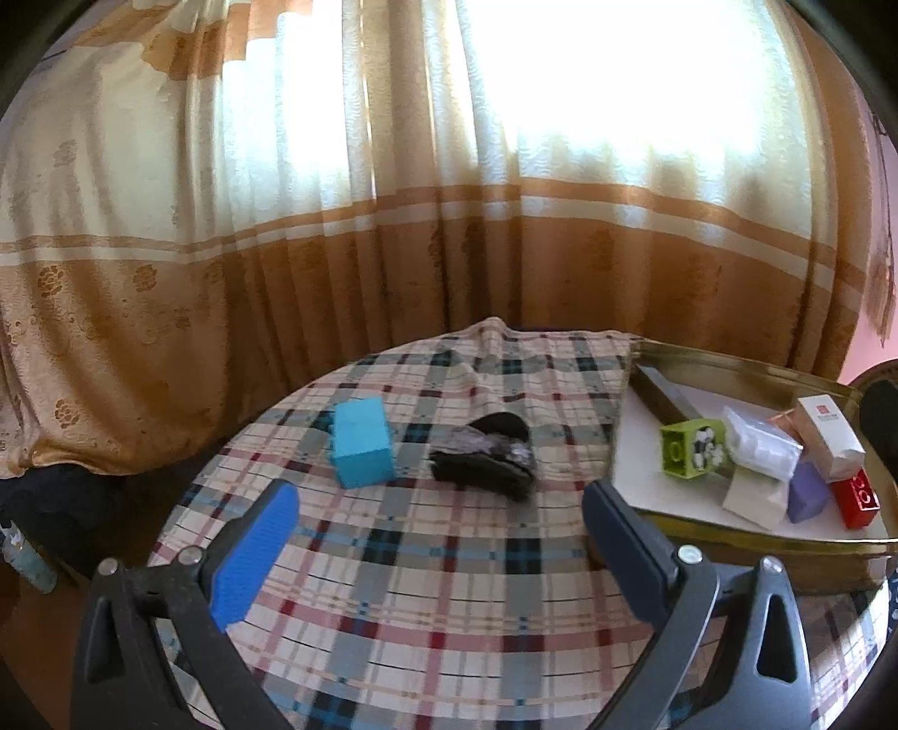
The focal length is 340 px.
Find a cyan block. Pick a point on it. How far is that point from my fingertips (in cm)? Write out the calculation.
Where the fingertips would meet: at (438, 474), depth ~ 13.1 cm
Cyan block: at (362, 441), depth ~ 22.5 cm
Ahead = object depth - fingertip depth = 22.5 - 13.1 = 9.4 cm
Right of the fingertips ~ -5.1 cm
Down from the fingertips ~ 0.3 cm
Total distance = sqrt(ahead**2 + right**2 + down**2) = sqrt(9.4**2 + (-5.1)**2 + 0.3**2) = 10.7 cm
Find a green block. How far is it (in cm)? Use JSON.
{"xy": [687, 449], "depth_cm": 16.9}
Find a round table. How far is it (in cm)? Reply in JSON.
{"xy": [426, 589], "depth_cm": 16.0}
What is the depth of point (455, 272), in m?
0.639
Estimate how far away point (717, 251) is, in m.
0.360
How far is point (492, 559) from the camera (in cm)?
17.4
